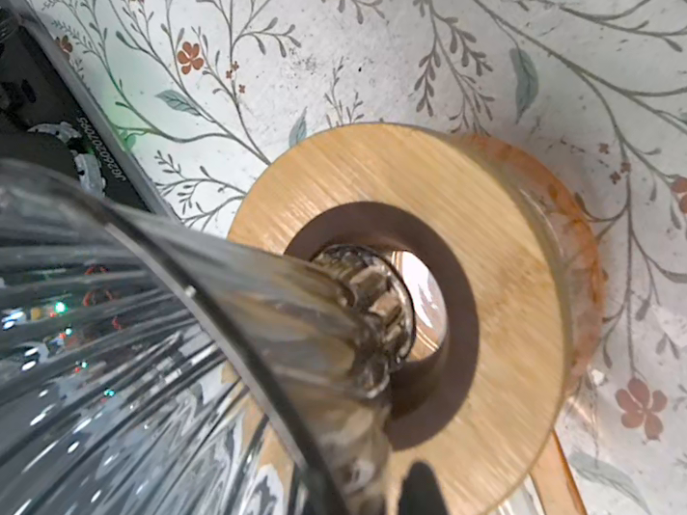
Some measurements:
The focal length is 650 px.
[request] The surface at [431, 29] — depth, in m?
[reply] The depth is 0.256m.
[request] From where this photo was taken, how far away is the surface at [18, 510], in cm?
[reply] Around 13.2cm.
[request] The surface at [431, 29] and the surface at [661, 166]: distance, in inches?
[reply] It's about 4.0in.
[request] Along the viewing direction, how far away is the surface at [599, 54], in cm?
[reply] Looks like 22.7cm.
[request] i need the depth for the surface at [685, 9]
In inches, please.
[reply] Close to 8.3in.
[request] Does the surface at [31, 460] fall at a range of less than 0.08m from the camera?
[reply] nope
